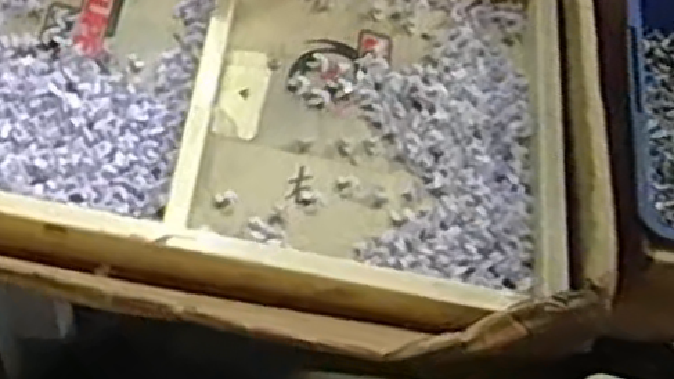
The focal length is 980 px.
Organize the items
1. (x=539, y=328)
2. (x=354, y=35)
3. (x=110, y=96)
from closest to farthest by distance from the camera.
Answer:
(x=539, y=328) → (x=110, y=96) → (x=354, y=35)

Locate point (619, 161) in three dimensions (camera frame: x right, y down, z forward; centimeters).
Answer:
(11.4, -1.3, 42.0)

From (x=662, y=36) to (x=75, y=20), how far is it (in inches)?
11.00

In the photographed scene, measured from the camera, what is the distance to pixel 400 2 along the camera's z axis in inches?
19.92

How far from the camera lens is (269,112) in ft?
1.51

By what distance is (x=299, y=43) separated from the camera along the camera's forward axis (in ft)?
1.59

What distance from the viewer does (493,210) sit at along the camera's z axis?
17.51 inches

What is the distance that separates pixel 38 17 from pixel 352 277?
7.97 inches

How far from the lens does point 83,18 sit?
0.47 m

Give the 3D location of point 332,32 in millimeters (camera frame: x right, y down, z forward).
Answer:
(-2, -80, 494)

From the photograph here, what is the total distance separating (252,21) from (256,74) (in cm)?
3.2

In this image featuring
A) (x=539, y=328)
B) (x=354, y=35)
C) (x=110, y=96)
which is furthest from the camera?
(x=354, y=35)

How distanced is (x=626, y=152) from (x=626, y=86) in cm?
3.5

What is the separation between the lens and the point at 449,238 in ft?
1.43

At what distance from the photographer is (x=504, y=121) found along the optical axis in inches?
18.47

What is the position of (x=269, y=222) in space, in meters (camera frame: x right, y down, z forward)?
(-0.030, 0.014, 0.426)

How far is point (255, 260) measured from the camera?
1.318 ft

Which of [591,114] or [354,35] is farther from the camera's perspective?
[354,35]

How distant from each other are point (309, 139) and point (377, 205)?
4.5cm

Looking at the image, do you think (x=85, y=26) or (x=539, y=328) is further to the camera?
(x=85, y=26)

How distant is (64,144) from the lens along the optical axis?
423mm

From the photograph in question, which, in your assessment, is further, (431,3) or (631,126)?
(431,3)

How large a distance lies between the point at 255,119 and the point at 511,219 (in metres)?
0.12
